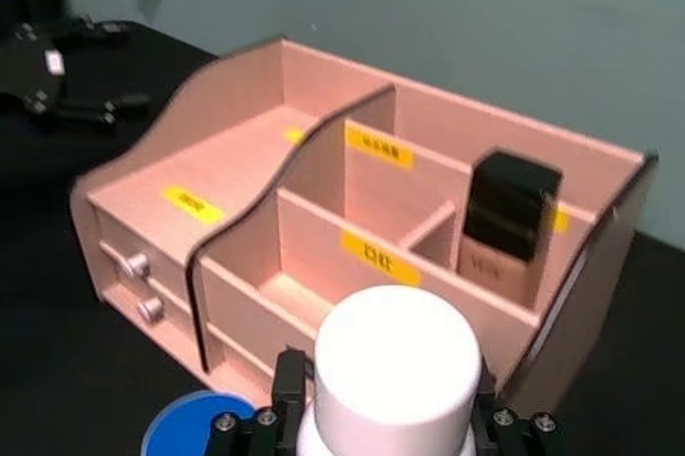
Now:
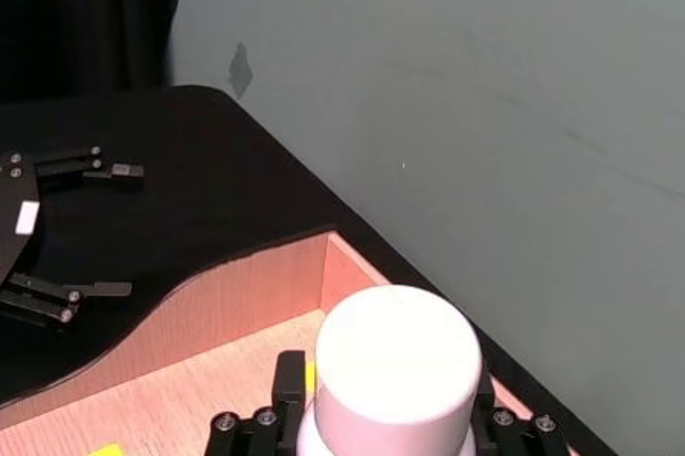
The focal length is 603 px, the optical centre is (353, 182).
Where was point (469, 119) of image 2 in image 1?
out of view
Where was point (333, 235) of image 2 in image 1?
[284, 41]
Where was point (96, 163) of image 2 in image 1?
[90, 26]
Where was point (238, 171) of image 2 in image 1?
[173, 72]
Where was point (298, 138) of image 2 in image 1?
[216, 39]
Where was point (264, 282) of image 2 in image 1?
[244, 80]
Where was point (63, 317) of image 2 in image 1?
[107, 119]
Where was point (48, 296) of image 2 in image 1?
[89, 109]
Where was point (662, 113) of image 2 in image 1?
out of view
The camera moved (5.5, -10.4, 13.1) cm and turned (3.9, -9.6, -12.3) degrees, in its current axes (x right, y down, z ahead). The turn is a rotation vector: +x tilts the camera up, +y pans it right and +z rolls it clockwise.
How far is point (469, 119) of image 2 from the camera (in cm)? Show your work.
In image 1: out of view, so can't triangulate
Estimated depth ≈ 46.2 cm
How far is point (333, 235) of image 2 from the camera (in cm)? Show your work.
In image 1: (284, 41)
Lens distortion: small
Corrected for the turn = (284, 41) rotated by (-3.9, 9.6, 12.3) degrees = (412, 83)
Shift in y = 83 − 235 = -152 px
Pixels from centre = 83 − 182 = -99 px
Depth = (focal length × move down − pixels from centre × move ahead) ÷ shift = (603 × (-10.4) − (-99) × 13.1) ÷ (-152) = (-6271.2 − (-1296.9)) ÷ (-152) = -4974.3 ÷ (-152) = 32.7 cm
